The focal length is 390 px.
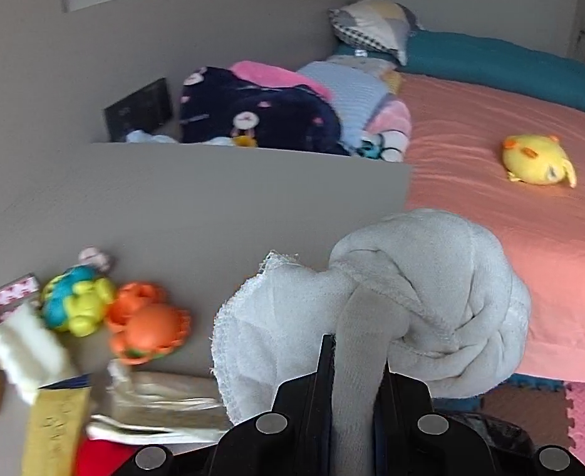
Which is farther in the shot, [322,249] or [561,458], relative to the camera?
[322,249]

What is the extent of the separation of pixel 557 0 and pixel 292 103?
275.0cm

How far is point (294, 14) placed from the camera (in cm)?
122.5

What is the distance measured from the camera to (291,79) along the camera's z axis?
71.6 cm

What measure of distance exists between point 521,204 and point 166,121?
32.40 inches

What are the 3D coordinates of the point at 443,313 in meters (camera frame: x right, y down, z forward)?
(0.043, 0.022, 0.103)

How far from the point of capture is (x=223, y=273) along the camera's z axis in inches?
11.59

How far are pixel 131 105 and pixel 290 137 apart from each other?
29.6cm

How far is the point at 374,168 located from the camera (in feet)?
1.339

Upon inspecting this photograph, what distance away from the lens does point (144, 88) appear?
643 mm

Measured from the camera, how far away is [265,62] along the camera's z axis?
3.620 ft

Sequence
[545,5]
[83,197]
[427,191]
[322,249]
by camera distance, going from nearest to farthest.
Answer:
[322,249] < [83,197] < [427,191] < [545,5]

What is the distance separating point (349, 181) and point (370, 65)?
1306mm

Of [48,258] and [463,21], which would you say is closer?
[48,258]

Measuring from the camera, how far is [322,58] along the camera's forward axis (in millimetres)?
1609

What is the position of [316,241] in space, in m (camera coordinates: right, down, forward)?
(0.020, 0.003, 0.316)

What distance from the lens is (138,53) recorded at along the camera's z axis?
1.994ft

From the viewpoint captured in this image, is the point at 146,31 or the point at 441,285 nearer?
the point at 441,285

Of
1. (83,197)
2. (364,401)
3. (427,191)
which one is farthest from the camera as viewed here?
(427,191)

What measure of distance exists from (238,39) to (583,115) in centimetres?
159.6

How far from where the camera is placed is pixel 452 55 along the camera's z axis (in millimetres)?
1607

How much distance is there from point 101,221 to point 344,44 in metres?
1.733

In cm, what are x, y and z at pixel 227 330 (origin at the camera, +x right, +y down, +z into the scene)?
(-2.3, 3.1, 12.9)
